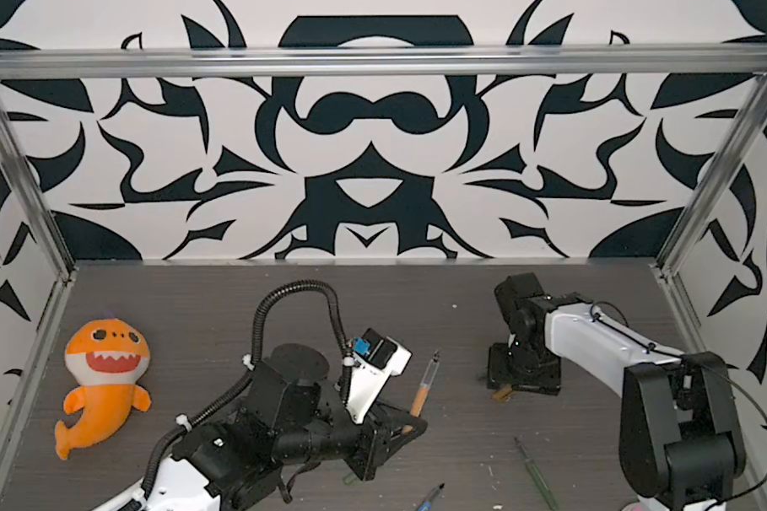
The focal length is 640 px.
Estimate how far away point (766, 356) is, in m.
1.010
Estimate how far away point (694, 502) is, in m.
0.604
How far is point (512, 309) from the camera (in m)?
0.891
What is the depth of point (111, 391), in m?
0.984
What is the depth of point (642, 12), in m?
0.926
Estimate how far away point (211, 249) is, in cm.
126.8
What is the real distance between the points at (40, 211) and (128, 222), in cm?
15.4
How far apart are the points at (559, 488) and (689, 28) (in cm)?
71.2
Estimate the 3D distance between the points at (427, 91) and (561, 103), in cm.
22.4
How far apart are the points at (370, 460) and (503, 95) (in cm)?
68.2
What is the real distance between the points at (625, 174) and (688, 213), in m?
0.157
